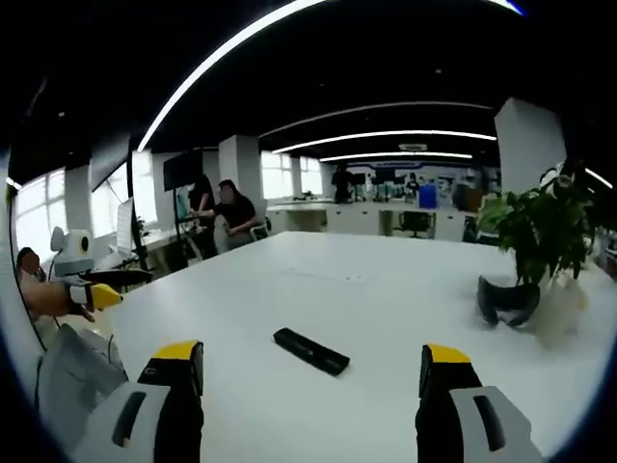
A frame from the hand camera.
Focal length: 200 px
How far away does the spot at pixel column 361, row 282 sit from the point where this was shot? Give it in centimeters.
Maybe 57.2 cm.
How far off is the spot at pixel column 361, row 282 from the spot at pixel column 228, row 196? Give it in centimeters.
Around 193.9 cm.
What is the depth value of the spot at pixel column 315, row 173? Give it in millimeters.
Roughly 5087 mm.
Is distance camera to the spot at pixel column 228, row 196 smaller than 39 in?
Nope
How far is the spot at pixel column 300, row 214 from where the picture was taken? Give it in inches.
130.6 in or so.
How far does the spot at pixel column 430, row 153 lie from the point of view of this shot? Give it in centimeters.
It's 417.0 cm away.
